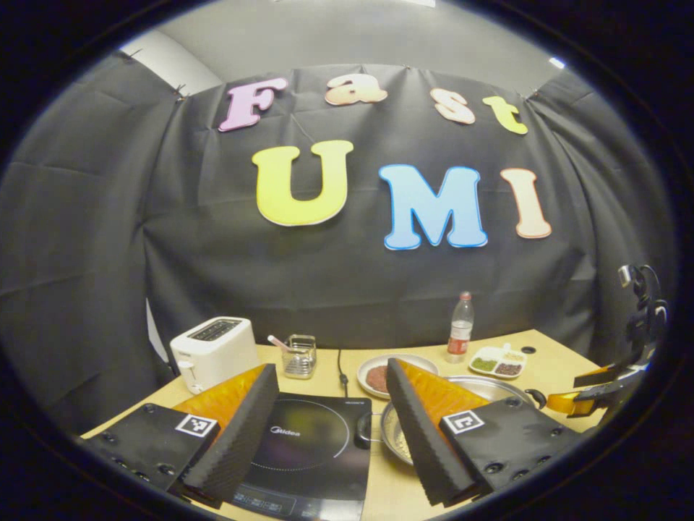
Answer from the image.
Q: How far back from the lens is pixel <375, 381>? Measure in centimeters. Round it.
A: 50 cm
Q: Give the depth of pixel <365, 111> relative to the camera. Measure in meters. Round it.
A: 0.73 m
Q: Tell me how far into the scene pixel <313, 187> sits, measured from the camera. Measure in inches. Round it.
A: 29 in
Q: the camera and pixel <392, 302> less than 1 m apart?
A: yes
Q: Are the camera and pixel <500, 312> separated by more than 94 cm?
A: no
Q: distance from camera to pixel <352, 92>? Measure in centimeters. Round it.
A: 74 cm
